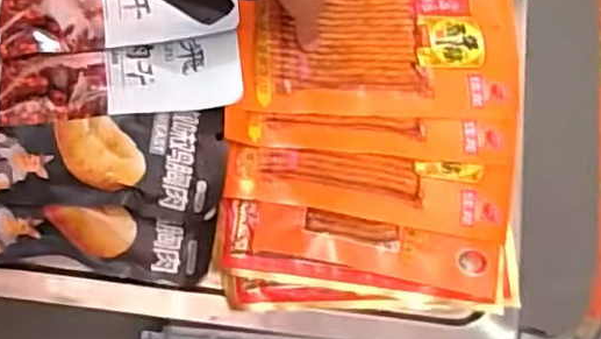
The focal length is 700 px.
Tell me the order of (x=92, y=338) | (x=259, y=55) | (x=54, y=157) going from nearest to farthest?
(x=54, y=157) → (x=259, y=55) → (x=92, y=338)

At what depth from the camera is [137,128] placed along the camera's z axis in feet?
1.931

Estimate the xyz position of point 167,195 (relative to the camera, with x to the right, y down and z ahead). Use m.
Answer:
(-0.109, 0.021, 0.572)

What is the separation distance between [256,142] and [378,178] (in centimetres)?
11.0

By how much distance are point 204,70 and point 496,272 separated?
30.1 centimetres

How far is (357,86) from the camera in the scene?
63.9 centimetres

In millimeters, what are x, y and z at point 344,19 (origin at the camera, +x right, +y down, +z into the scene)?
(39, -138, 647)

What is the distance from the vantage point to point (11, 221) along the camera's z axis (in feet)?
1.847

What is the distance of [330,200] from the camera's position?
2.042ft

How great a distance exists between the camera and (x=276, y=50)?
2.065 ft

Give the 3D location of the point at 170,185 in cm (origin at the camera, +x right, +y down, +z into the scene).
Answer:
(-10.7, 1.3, 57.4)

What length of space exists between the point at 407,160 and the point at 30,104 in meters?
0.331

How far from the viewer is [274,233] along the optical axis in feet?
2.033

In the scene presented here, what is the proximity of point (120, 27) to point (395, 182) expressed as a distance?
10.77 inches

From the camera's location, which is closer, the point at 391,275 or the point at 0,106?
the point at 0,106

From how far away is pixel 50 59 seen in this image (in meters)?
0.584

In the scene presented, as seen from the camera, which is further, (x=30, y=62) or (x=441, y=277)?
(x=441, y=277)

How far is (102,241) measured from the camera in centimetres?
57.4

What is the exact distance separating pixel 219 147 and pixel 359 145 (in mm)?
125

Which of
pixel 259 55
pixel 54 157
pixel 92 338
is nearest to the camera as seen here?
pixel 54 157

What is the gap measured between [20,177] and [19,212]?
0.094 ft

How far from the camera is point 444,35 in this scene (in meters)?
0.662
